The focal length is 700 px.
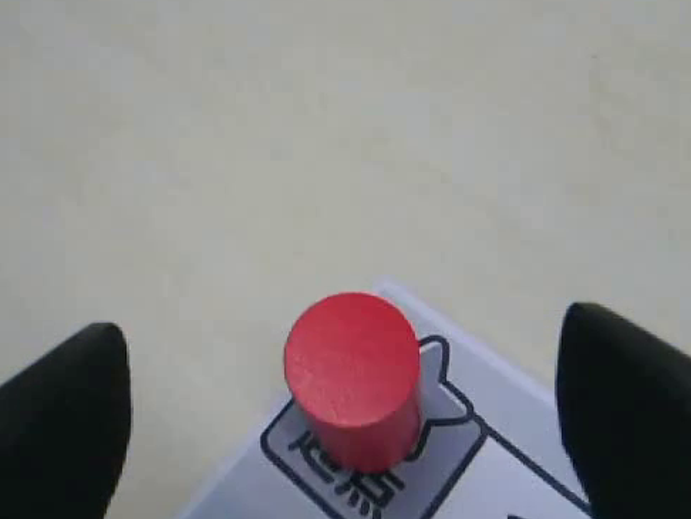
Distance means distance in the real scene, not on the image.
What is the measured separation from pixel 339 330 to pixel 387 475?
2.34 inches

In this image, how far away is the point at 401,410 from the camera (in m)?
0.174

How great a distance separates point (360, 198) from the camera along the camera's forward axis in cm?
26.0

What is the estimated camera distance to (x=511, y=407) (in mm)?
221

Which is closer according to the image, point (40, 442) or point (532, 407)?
point (40, 442)

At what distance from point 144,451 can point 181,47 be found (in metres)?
0.176

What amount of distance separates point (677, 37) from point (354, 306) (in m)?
0.193

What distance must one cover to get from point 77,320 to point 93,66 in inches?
4.89

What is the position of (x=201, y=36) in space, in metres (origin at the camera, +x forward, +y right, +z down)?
(0.308, -0.065, -0.101)

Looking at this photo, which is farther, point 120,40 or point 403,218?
point 120,40

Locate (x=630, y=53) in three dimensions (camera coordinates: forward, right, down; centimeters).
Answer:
(28.1, 11.3, -8.2)

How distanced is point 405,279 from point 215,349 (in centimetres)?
6.9

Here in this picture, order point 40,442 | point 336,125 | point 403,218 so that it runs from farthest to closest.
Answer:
point 336,125 → point 403,218 → point 40,442

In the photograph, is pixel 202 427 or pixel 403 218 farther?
pixel 403 218

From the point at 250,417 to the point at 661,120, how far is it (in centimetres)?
18.3

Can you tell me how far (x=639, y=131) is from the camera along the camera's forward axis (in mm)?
263

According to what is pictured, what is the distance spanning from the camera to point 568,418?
0.120 meters

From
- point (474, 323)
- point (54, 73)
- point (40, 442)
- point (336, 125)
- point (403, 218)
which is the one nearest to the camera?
point (40, 442)

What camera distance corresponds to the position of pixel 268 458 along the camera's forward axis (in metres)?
0.220

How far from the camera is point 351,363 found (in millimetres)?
175

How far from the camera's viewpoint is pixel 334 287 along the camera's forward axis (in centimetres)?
24.4

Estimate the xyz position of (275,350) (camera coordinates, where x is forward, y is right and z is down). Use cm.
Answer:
(23.6, -2.4, 3.0)

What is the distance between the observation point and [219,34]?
12.10 inches
